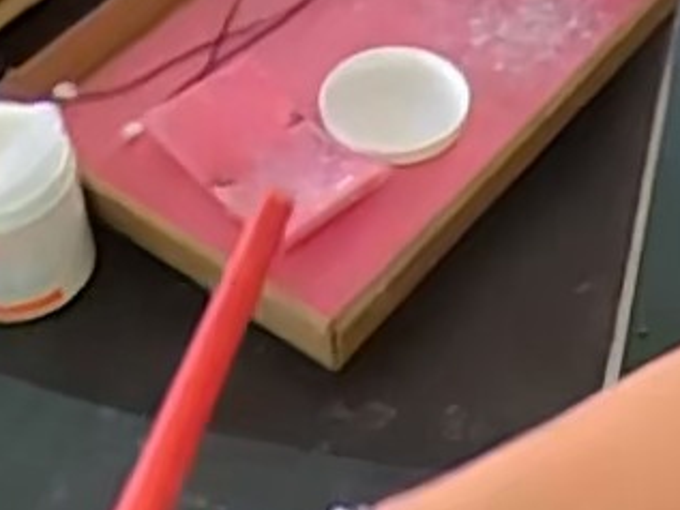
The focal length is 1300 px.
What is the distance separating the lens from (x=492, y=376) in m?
0.761

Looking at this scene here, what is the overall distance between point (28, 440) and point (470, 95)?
364 millimetres

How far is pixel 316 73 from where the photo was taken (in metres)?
0.926

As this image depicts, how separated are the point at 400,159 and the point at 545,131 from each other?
95 millimetres

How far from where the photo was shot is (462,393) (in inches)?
29.61

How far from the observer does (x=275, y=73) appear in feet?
2.988

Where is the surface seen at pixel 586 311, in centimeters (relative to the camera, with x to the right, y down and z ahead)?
(15.1, 3.5, 79.2)

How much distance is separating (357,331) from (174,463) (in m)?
0.385

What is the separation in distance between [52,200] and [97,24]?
259mm

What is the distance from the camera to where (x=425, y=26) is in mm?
945

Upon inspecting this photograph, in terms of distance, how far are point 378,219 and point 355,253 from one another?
27 millimetres

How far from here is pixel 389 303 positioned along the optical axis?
2.528 feet

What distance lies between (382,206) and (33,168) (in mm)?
219

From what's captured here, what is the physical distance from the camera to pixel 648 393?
0.423 metres

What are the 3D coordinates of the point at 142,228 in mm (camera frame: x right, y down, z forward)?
(-120, -16, 794)

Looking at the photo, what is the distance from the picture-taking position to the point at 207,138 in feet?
2.794

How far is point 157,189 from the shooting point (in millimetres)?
847

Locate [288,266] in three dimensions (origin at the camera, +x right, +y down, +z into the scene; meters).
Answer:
(-0.032, 0.007, 0.821)
